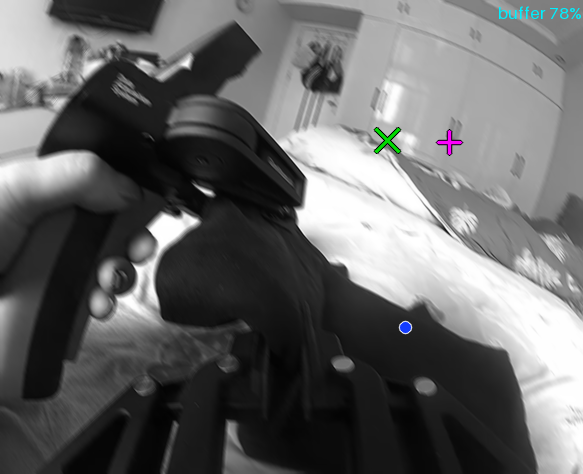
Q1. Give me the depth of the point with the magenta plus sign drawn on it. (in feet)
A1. approx. 7.2 ft

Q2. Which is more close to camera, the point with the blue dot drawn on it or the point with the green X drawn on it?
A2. the point with the blue dot drawn on it

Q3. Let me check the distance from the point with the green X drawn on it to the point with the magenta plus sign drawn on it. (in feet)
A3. approx. 2.1 ft

